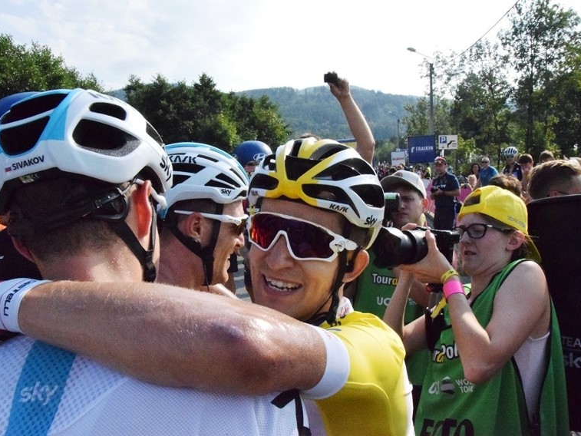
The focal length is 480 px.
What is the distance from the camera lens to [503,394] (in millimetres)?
2328

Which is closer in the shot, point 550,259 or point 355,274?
point 355,274

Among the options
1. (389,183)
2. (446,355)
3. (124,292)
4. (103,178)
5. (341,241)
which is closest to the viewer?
(124,292)

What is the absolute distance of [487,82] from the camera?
44.4 meters

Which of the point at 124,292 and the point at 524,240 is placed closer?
the point at 124,292

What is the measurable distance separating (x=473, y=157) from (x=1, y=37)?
40516 mm

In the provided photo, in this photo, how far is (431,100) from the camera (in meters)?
30.8

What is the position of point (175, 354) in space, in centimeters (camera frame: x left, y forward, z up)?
(22, 94, -26)

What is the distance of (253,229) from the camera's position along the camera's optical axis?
2.00 metres

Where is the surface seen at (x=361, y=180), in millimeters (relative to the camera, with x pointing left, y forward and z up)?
(-275, 1891, 148)

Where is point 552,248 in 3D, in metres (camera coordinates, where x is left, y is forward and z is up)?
(-1.51, 2.81, -0.17)

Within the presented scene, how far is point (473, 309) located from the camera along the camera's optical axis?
101 inches

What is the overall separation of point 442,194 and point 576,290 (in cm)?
981

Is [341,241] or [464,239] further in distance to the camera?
[464,239]

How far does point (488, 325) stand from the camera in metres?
2.33

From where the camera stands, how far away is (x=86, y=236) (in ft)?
3.91

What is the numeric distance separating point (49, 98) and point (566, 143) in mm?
53119

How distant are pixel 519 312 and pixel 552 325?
295mm

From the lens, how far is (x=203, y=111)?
172 ft

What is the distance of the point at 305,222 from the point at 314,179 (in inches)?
6.8

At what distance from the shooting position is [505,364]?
2.33m

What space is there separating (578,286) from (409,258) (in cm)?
110

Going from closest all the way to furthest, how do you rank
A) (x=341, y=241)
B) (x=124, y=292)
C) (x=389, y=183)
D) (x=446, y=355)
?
(x=124, y=292), (x=341, y=241), (x=446, y=355), (x=389, y=183)
